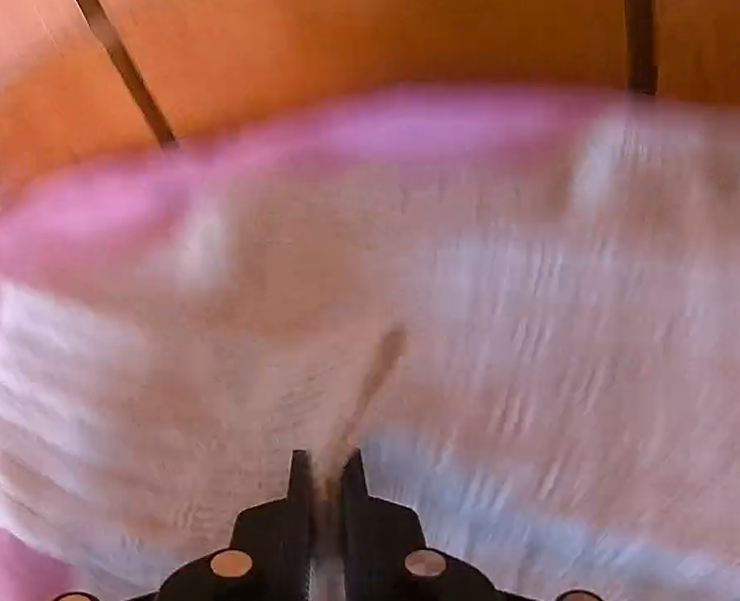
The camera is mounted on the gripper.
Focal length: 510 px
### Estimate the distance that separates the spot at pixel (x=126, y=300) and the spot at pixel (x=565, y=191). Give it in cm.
22.6

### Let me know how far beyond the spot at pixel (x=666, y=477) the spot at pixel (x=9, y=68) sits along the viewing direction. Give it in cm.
26.8

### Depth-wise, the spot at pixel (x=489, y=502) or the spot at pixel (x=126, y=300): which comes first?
spot at pixel (x=489, y=502)

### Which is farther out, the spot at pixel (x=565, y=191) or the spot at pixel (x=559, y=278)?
spot at pixel (x=565, y=191)

